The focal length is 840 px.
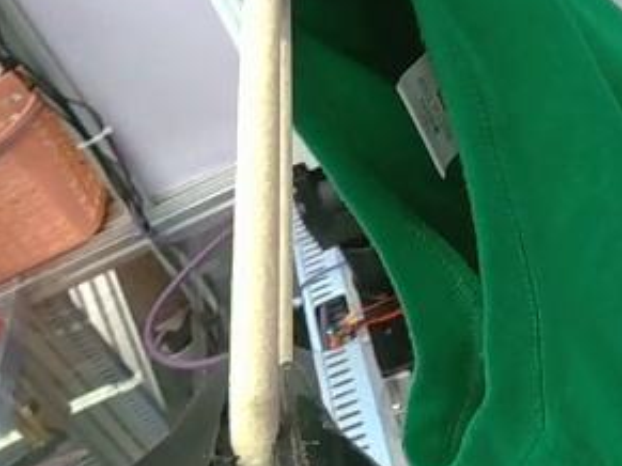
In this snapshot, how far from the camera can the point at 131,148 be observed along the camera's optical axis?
0.935 m

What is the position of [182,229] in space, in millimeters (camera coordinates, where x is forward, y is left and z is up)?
(939, 145, 3)

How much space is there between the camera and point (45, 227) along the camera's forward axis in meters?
0.949

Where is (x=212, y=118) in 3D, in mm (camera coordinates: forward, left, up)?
(930, 110, 126)

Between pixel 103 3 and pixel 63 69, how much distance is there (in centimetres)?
8.4

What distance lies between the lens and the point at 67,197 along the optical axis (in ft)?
3.066

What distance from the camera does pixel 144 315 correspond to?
0.887 meters

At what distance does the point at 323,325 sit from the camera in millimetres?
694

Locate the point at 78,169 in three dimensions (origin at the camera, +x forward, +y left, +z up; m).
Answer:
(0.954, 0.269, 0.072)

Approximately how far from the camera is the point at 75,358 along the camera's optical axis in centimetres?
86.2

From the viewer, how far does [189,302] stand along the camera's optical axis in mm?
852

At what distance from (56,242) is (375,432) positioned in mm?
528

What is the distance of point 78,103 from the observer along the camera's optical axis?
0.883 m

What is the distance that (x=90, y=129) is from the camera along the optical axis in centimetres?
89.7
